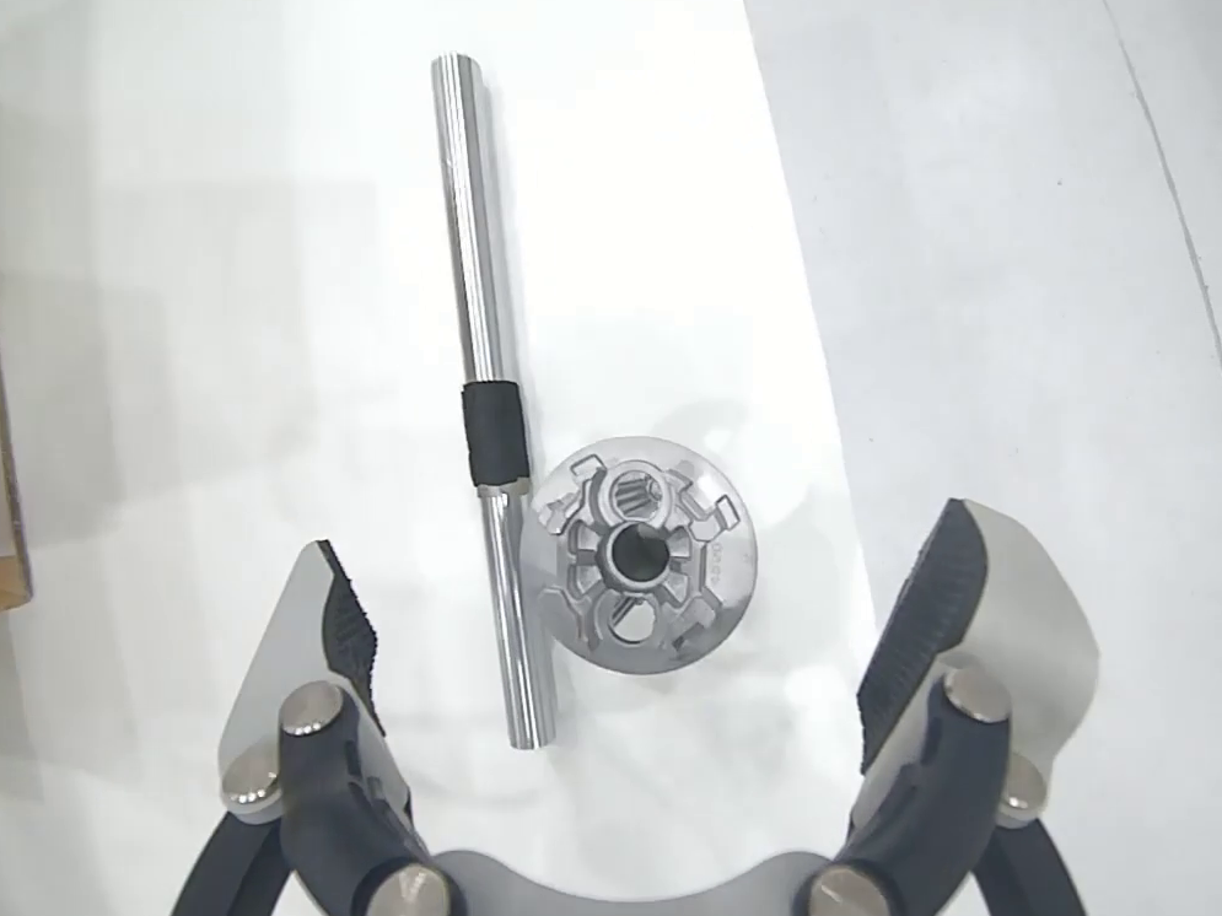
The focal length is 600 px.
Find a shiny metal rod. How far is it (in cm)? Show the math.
Location: (496, 435)
Edges: (449, 54), (535, 746)
Span in the image = √((535 - 449)² + (746 - 54)²) = 697 px
Physical span ≈ 23.2 cm
Depth = focal length · physical span / span in the image = 600 · 23.2 / 697 = 20.0 cm
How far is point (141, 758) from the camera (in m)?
0.249
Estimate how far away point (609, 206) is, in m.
0.194
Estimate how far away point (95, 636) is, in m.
0.250
